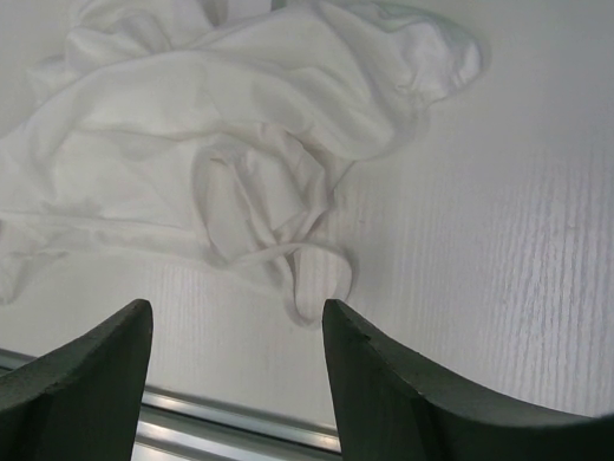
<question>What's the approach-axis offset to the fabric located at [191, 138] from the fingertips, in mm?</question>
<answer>161 millimetres.</answer>
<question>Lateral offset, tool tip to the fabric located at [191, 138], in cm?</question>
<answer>Left 3.2 centimetres.</answer>
